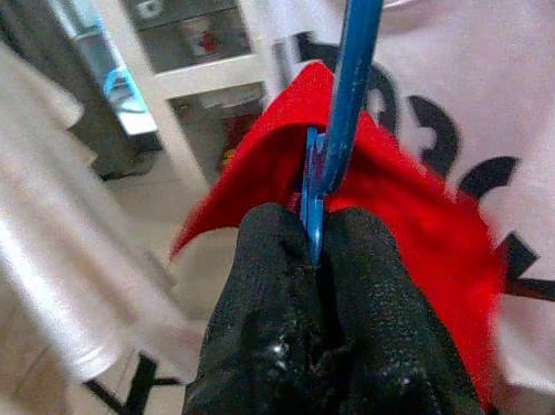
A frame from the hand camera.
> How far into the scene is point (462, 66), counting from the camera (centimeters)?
32.0
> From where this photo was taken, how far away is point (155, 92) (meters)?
1.015
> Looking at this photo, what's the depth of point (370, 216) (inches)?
3.3
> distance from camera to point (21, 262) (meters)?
0.323
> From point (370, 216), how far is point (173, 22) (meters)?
0.990
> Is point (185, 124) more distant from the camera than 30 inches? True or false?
True.
